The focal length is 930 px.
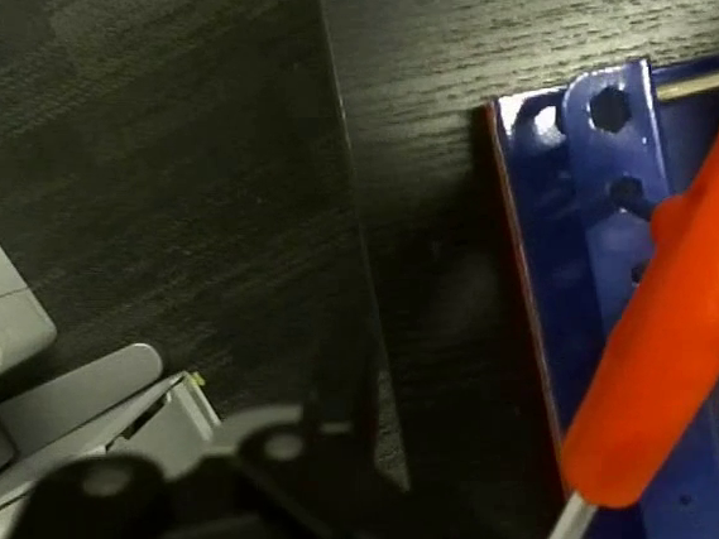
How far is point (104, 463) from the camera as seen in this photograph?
0.11 meters

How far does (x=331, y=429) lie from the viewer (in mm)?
121

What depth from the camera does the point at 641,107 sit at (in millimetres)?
266

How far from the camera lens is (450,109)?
35.3 cm

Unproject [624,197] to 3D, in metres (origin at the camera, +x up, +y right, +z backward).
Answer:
(0.022, 0.080, -0.274)

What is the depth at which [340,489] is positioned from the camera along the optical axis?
0.341 ft

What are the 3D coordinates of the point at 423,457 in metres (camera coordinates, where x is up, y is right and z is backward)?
(-0.074, 0.025, -0.359)

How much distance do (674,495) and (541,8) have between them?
7.33 inches

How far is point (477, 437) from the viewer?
0.36 metres

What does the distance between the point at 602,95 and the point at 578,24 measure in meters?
0.08

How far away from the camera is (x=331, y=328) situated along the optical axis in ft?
4.25

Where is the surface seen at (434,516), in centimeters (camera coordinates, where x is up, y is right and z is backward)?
(-2.5, 0.7, -9.1)

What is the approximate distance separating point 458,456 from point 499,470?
0.057ft

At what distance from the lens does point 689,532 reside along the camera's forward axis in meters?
0.27

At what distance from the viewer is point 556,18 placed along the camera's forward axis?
0.35 m
